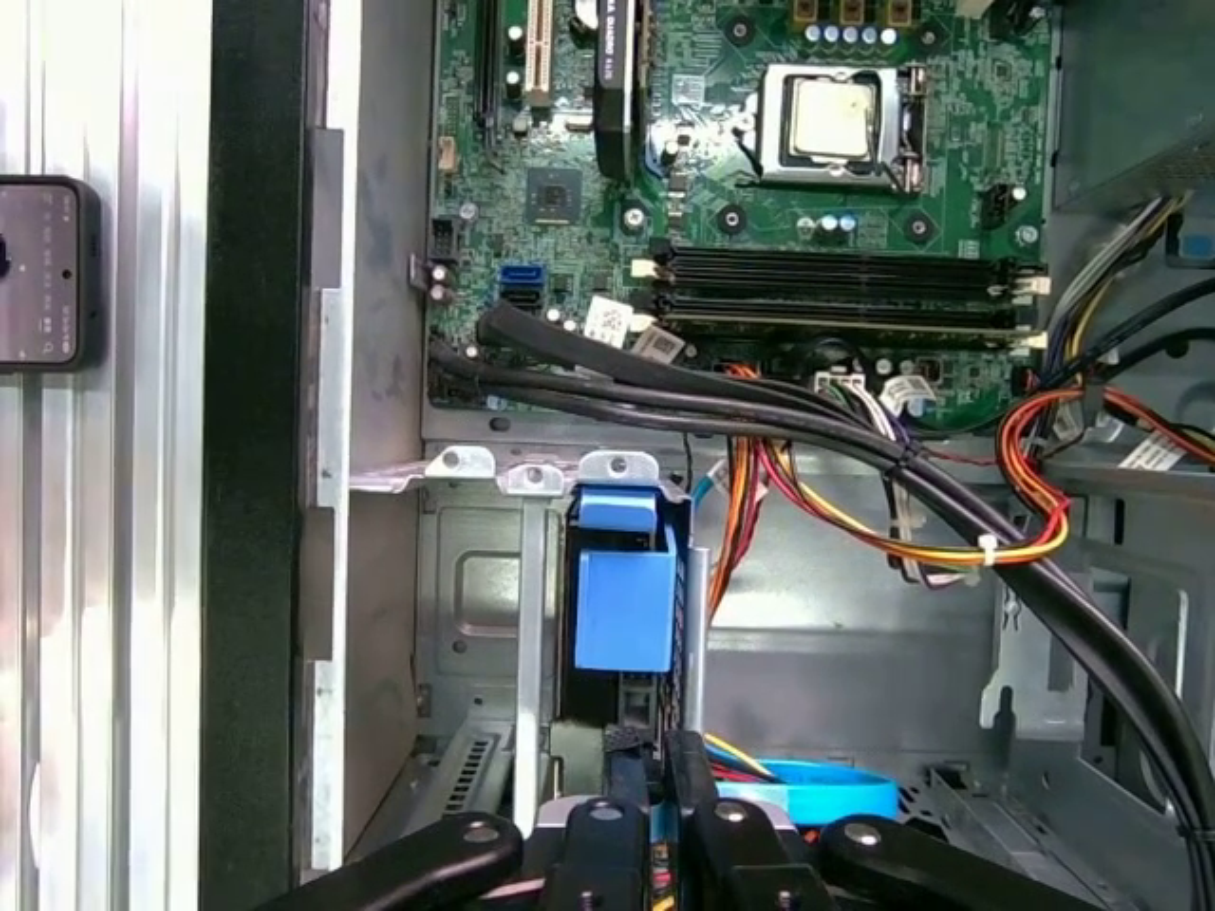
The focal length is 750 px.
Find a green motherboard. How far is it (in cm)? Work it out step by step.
Position in the image: (524, 198)
Endpoints: (433, 175), (1045, 175)
Apparent size = 1045 - 433 = 612 px
True size ≈ 24.4 cm
Distance = focal length × true size / apparent size = 750 × 24.4 / 612 = 29.9 cm
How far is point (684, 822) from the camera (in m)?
0.12
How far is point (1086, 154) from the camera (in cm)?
28.6
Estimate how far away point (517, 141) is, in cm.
29.6
